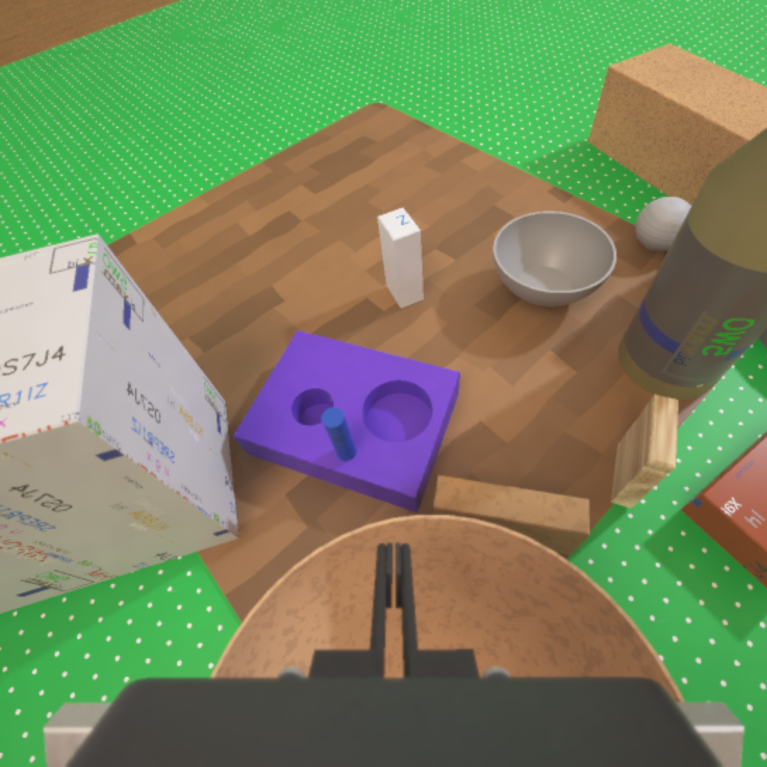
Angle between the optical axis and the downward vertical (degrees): 33 deg
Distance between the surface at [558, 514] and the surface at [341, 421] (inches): 4in
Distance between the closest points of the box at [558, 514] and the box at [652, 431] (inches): 1in
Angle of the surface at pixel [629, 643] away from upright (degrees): 10 deg
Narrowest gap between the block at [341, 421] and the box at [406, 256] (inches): 2in
